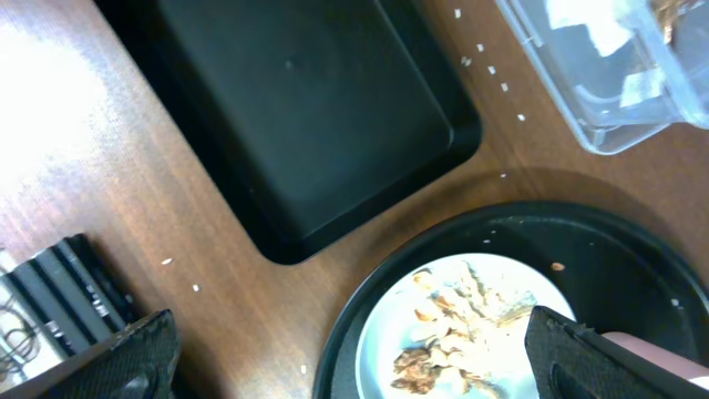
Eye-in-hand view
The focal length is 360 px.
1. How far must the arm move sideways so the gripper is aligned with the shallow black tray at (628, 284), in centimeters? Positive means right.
+24
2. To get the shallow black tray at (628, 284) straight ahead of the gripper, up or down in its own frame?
down
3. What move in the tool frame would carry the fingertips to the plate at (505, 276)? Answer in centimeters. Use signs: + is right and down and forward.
(+13, +12, +17)
